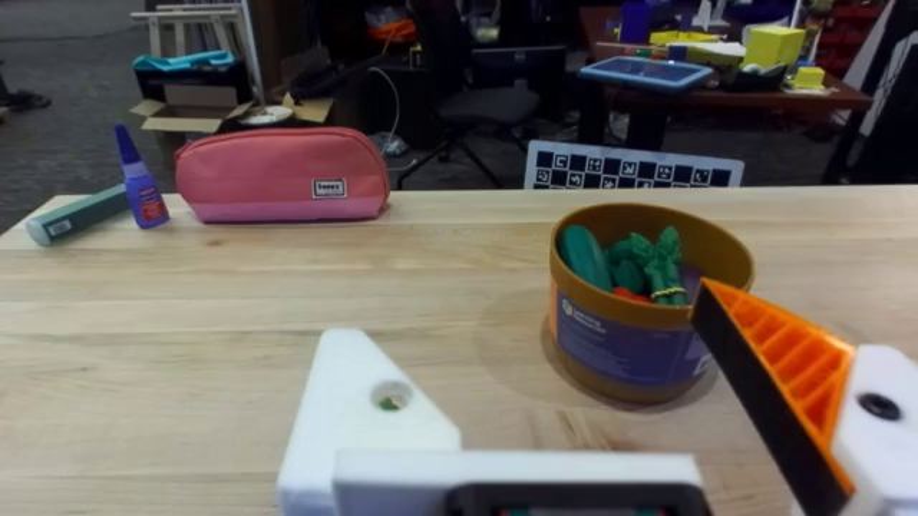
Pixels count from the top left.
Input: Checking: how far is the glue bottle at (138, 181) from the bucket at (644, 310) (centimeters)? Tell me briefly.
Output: Roughly 55.4 cm in a straight line.
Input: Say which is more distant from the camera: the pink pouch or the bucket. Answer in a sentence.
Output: The more distant is the pink pouch.
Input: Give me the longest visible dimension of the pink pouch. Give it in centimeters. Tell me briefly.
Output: Estimated 23.4 cm.
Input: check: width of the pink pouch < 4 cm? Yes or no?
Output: No.
